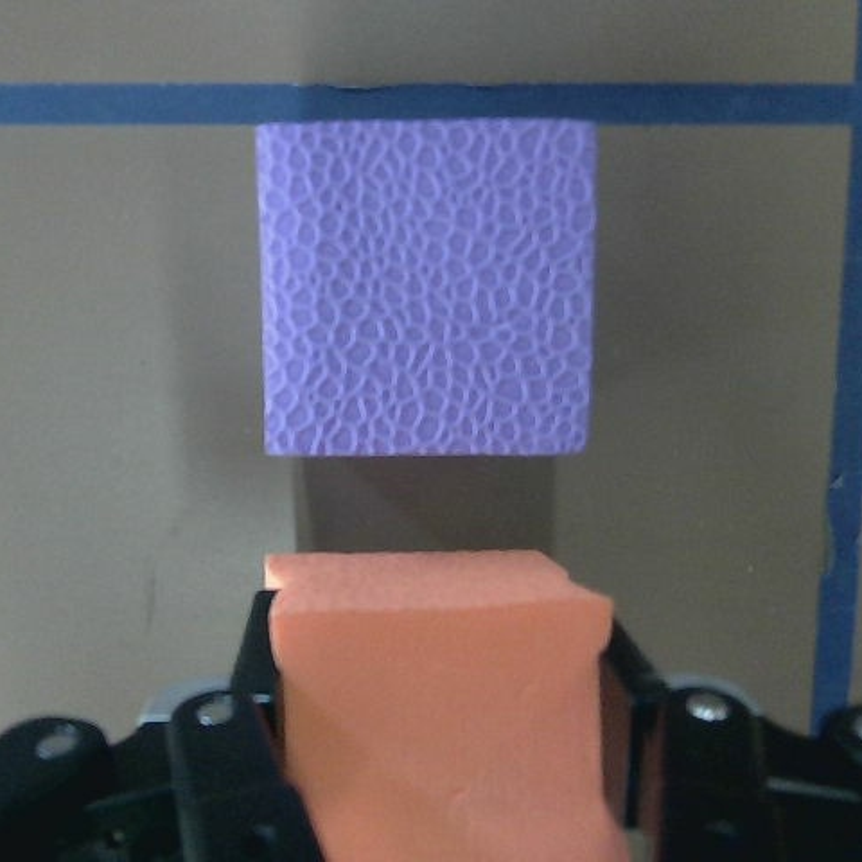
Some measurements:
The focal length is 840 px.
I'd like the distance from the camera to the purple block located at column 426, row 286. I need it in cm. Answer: 14.9 centimeters
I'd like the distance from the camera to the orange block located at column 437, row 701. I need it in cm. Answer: 14.5 centimeters
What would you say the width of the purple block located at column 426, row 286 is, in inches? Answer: 2.3 inches
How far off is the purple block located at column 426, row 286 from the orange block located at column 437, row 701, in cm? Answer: 7.3 centimeters
